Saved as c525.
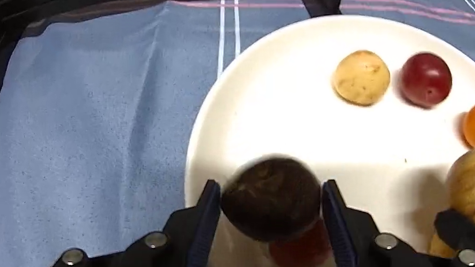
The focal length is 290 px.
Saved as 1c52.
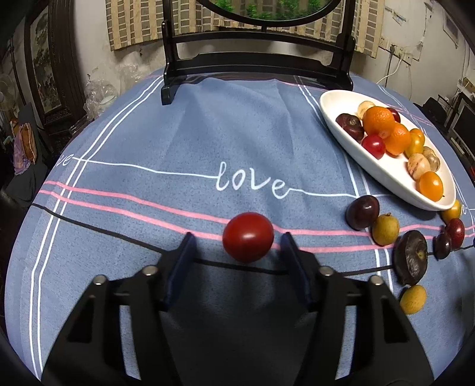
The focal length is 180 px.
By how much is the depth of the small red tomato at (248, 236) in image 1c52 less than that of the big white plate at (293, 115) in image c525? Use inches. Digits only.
3.3
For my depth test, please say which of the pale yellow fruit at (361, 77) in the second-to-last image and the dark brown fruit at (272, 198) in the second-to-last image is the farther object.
pale yellow fruit
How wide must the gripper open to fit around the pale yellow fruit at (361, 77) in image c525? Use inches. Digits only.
1.4
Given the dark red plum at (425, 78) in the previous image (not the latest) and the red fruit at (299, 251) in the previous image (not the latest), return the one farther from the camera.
dark red plum
